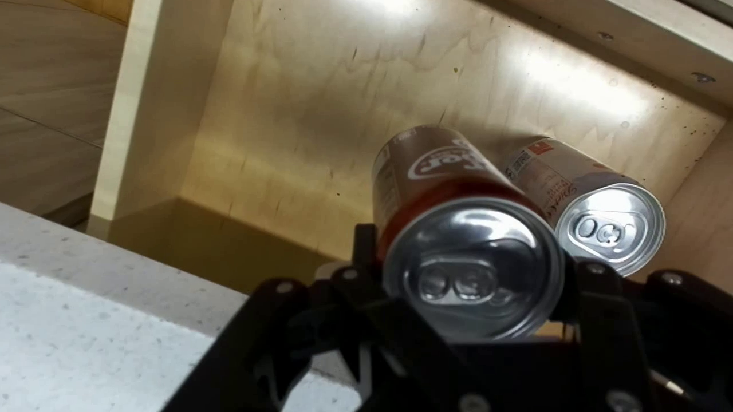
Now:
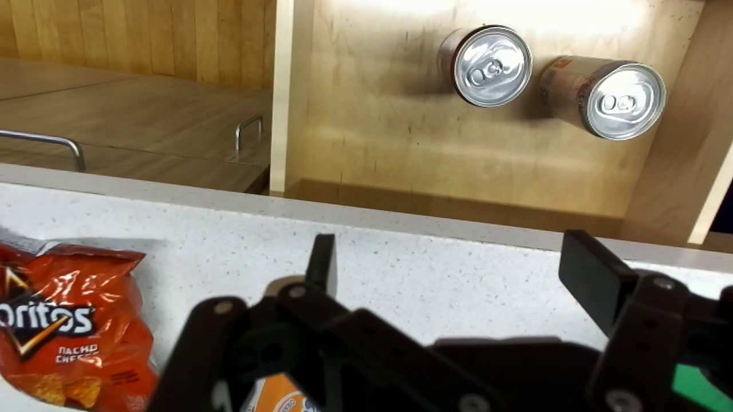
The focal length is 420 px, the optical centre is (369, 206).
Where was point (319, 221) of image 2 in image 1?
[108, 297]
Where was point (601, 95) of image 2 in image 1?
[579, 214]
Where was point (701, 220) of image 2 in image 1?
hidden
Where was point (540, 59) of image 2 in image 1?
[515, 131]
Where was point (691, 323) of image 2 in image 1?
on the gripper
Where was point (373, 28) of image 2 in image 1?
[313, 30]
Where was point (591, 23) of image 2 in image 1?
[587, 106]
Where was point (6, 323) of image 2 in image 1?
out of view
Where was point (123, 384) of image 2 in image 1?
out of view
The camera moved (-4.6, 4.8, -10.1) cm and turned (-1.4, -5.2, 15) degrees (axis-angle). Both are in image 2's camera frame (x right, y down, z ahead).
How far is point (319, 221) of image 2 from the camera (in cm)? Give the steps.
Same point in image 1: (108, 297)
Lens distortion: small
With the camera's turn undone = (108, 297) rotated by (1.4, 5.2, -15) degrees = (188, 339)
Disparity in x = 188 - 319 = -131 px
Pixels from centre = 188 - 369 = -181 px
Depth = (focal length · move right - pixels from centre · move ahead) / disparity = (420 · (-4.6) - (-181) · (-10.1)) / (-131) = (-1932 - 1828.1) / (-131) = -3760.1 / (-131) = 28.7 cm
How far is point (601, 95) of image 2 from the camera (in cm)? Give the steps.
Same point in image 1: (579, 214)
Lens distortion: small
With the camera's turn undone = (579, 214) rotated by (1.4, 5.2, -15) degrees = (622, 141)
Disparity in y = 141 - 95 = 46 px
Pixels from centre = 141 - 206 = -65 px
Depth = (focal length · move down - pixels from centre · move ahead) / disparity = (420 · 4.8 - (-65) · (-10.1)) / 46 = (2016 - 656.5) / 46 = 1359.5 / 46 = 29.6 cm
